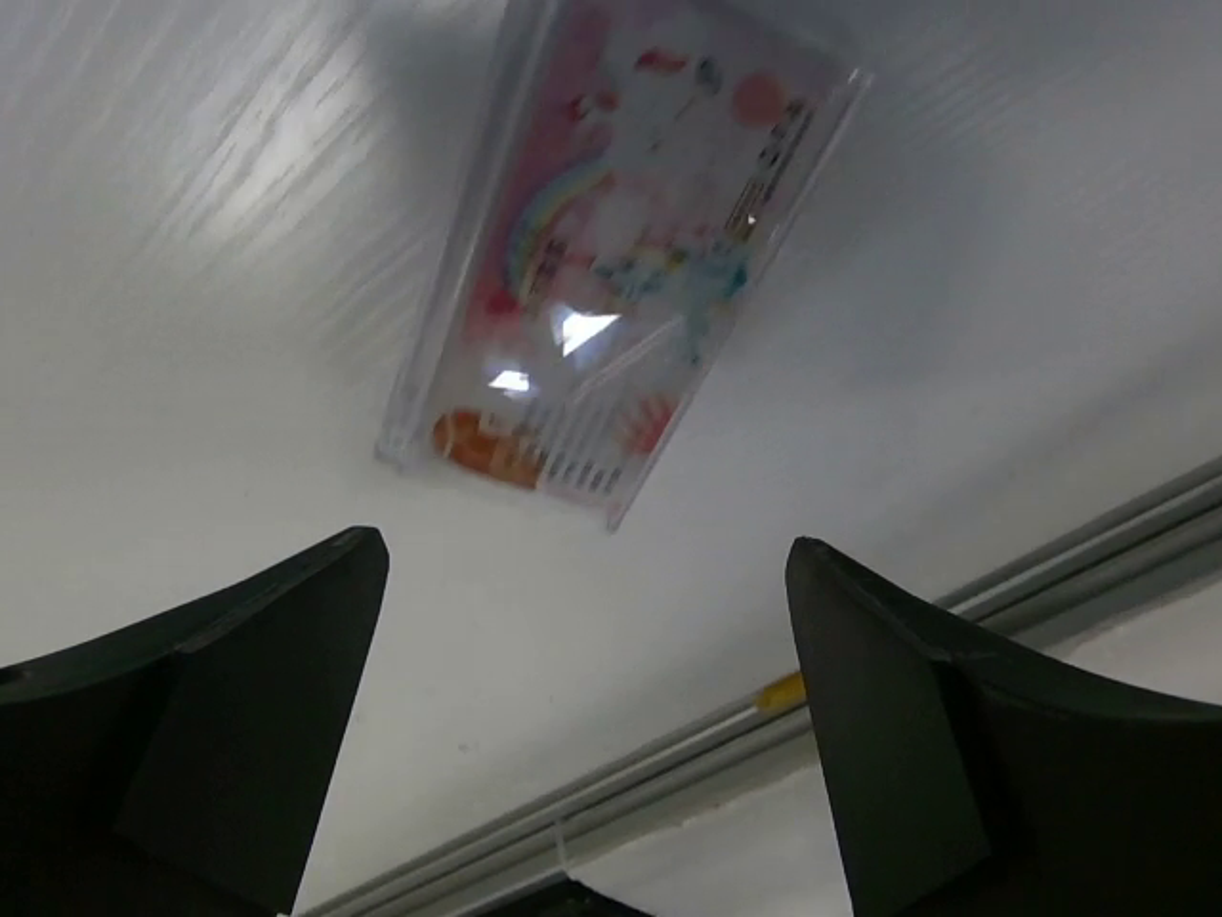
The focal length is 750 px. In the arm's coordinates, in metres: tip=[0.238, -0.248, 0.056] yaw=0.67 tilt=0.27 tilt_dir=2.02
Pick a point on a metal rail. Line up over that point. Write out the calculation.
Metal rail: pixel (1165, 533)
Spot straight below the gripper: (578, 464)
Error right in the image ≈ 0.174 m
Error up in the image ≈ -0.043 m
Image right, in the arm's axes = (cos(yaw), sin(yaw)) = (cos(0.67), sin(0.67)) = (0.784, 0.621)
Image up, in the arm's axes = (-sin(yaw), cos(yaw)) = (-0.621, 0.784)
Move = error right × image right + error up × image up = 0.174 × (0.784, 0.621) + (-0.043) × (-0.621, 0.784) = (0.163, 0.074) m
New position = tip + move = (0.238, -0.248) + (0.163, 0.074) = (0.401, -0.174) m
Distance to move = √(0.163² + 0.074²) = 0.179 m
Lined up already (within 0.02 m)? 0.179 ≥ 0.02, so no
